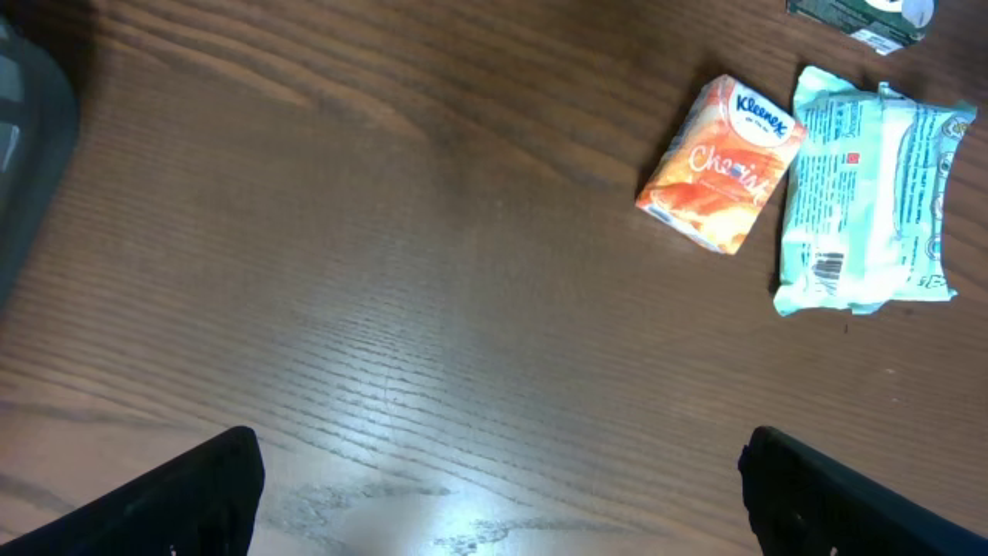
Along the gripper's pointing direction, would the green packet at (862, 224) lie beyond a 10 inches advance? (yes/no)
no
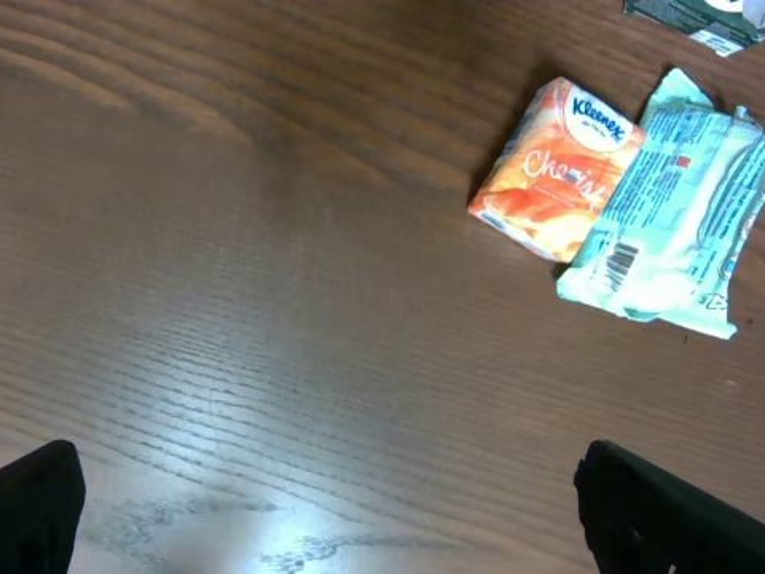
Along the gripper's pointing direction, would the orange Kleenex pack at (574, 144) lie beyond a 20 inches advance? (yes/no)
no
